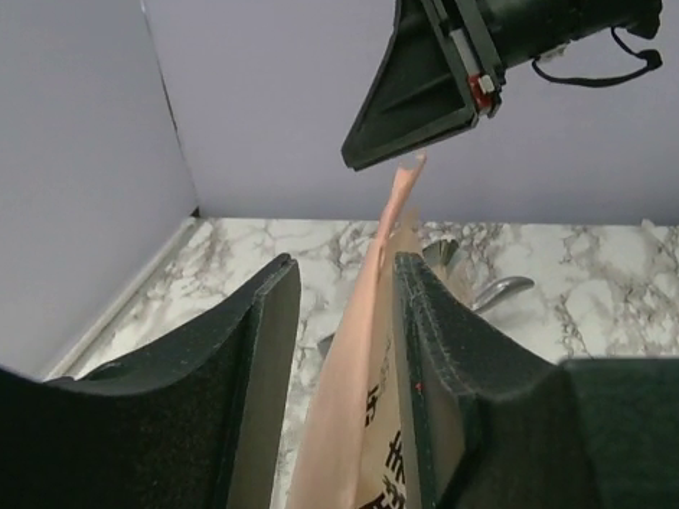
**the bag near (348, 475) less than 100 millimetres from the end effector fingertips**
yes

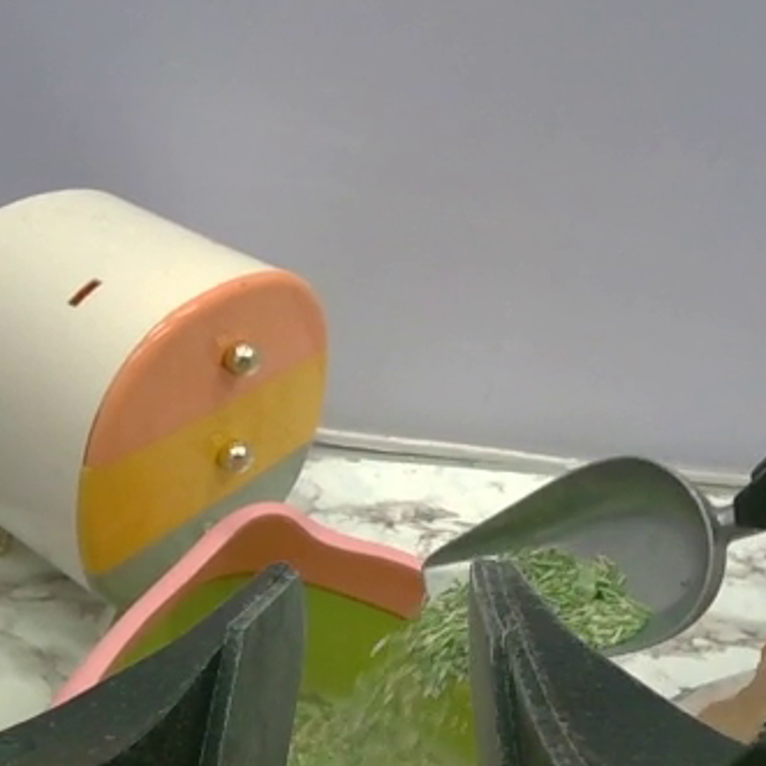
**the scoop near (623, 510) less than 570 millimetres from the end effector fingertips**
yes

